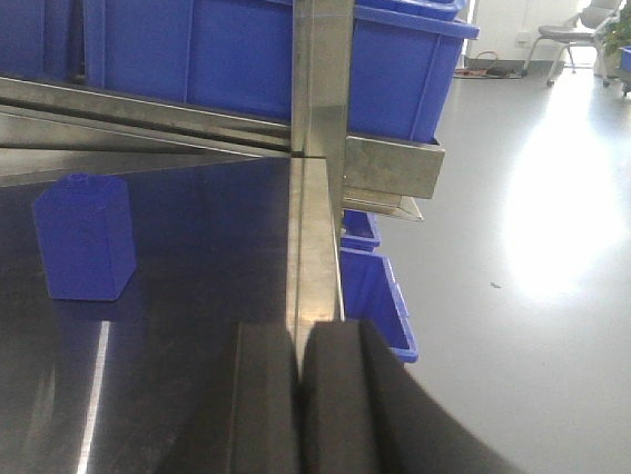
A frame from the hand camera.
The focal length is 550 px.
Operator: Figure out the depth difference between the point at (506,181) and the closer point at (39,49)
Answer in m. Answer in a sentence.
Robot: The point at (506,181) is 2.052 metres farther back.
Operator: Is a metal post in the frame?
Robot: yes
